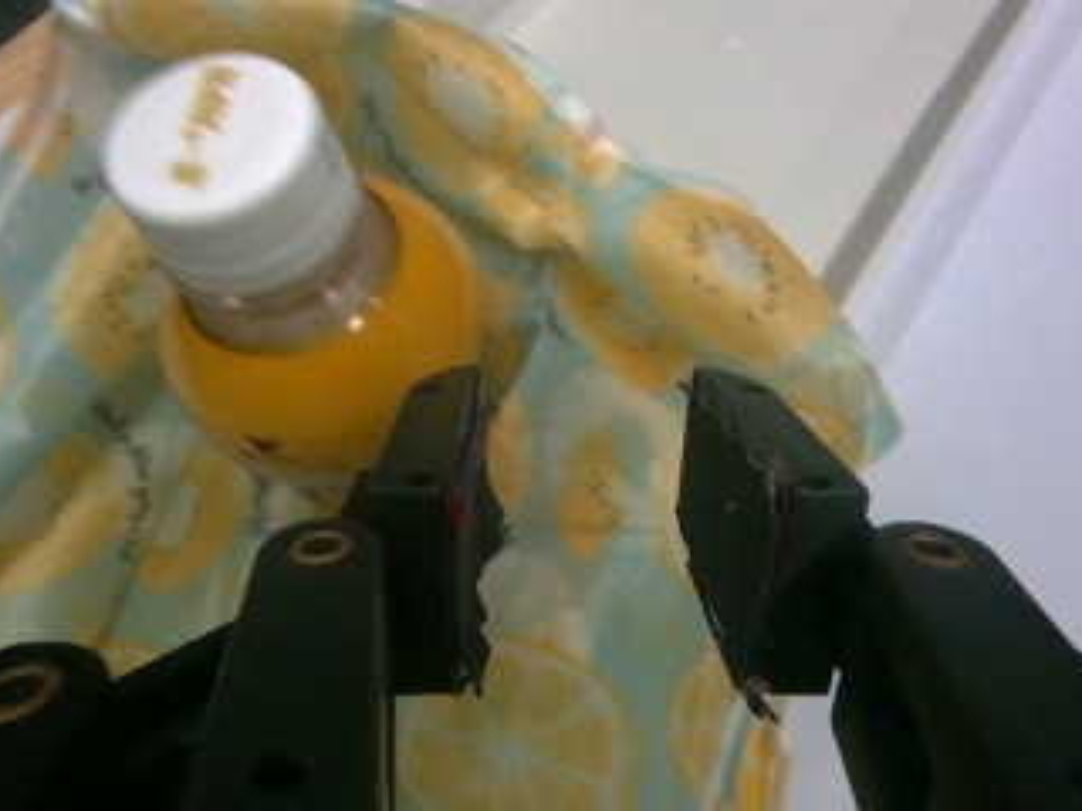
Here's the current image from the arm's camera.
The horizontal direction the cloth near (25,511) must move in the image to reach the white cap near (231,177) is right.
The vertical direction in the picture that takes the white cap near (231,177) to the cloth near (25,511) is down.
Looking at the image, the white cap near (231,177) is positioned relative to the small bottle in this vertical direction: up.
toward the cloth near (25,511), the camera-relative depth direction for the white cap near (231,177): farther
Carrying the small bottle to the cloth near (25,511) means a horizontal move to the left in the frame.
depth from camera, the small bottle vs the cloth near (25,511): closer
